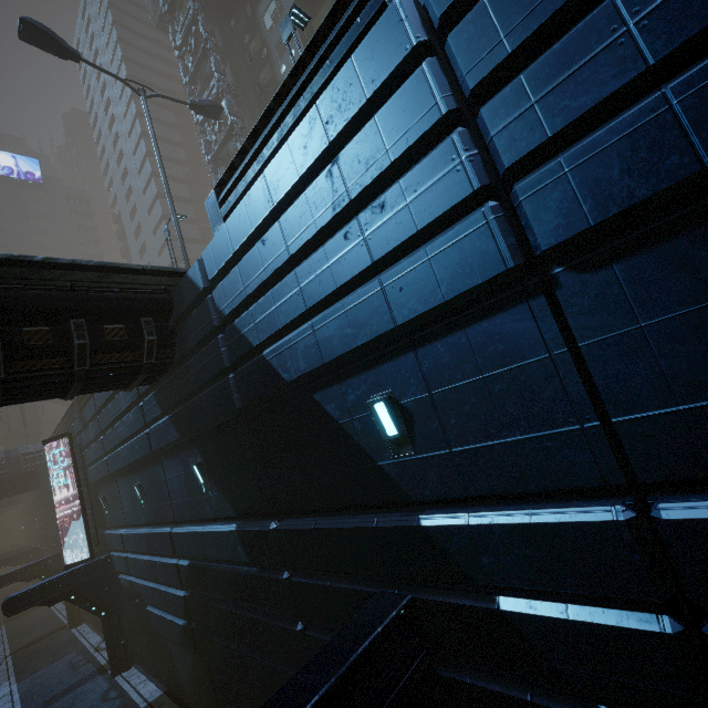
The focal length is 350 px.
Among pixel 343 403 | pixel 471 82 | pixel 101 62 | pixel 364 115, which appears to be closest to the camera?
pixel 471 82

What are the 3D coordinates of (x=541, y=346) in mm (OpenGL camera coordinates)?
(1924, 74, -3633)

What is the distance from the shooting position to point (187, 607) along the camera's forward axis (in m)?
10.6

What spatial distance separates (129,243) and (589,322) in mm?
61427

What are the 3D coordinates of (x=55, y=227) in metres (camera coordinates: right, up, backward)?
(-52.90, 22.48, -62.81)

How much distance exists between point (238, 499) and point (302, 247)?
19.7 ft

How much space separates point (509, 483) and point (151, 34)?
244 ft

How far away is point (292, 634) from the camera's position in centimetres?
685

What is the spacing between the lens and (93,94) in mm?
56062

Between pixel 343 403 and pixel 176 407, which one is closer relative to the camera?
pixel 343 403

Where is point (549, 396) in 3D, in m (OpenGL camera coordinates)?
(2.00, -0.44, -3.63)

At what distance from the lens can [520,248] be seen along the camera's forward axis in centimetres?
357

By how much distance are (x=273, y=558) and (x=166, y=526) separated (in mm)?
6826

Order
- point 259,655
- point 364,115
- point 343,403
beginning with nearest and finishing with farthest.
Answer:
point 364,115
point 343,403
point 259,655

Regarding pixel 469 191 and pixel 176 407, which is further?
pixel 176 407

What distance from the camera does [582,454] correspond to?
3480mm

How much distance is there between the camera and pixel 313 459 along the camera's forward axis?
6.25m

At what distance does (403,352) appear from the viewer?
477 cm

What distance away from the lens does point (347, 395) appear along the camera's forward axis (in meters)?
5.54

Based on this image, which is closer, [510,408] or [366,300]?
[510,408]

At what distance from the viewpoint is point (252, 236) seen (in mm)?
6543

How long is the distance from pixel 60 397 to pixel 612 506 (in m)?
11.3

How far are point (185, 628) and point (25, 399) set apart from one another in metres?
8.14
